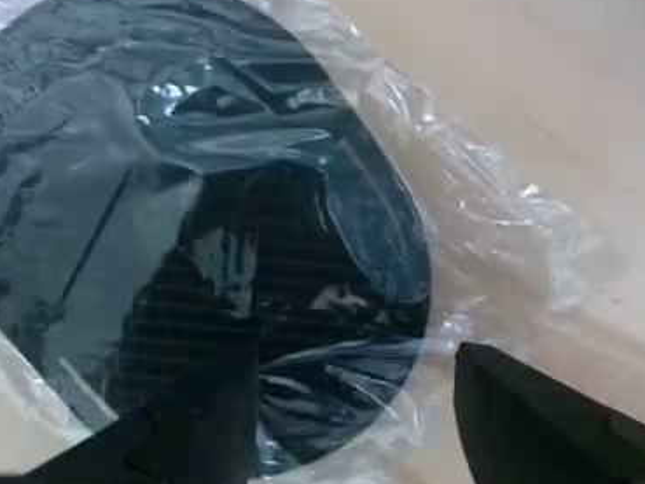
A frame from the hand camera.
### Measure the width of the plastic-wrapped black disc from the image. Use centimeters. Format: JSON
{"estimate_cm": 9.1}

